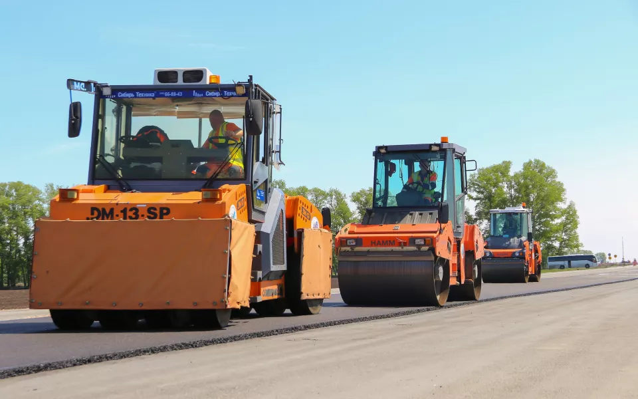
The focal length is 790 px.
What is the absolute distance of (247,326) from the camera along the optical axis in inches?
408

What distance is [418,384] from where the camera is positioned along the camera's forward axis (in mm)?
5820

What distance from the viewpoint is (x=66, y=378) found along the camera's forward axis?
19.8 ft

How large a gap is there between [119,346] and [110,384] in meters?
2.23

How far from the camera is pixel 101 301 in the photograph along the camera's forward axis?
30.2 ft

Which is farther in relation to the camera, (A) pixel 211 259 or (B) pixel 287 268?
(B) pixel 287 268

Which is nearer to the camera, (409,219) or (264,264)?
(264,264)

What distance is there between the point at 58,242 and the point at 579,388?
6.21 meters

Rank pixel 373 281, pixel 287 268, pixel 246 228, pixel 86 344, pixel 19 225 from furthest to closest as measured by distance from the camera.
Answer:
pixel 19 225, pixel 373 281, pixel 287 268, pixel 246 228, pixel 86 344

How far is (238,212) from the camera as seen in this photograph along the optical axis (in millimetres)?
9992

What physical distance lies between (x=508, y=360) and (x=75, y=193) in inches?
217

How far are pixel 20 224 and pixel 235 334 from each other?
70378 millimetres

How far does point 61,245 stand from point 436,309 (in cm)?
757

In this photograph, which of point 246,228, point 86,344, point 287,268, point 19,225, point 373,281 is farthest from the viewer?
point 19,225

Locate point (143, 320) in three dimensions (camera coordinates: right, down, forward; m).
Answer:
(-2.58, 1.79, 11.57)

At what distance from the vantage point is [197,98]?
1084cm

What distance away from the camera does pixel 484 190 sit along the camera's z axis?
78.0 metres

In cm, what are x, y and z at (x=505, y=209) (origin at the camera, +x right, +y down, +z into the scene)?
(830, 46, 3500)

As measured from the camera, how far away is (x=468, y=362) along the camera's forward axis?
277 inches

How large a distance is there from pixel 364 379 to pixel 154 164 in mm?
5474

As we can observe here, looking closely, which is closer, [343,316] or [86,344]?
[86,344]

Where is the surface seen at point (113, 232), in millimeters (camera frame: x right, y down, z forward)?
(-2438, 390, 9312)

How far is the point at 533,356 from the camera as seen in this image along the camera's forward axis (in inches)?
293
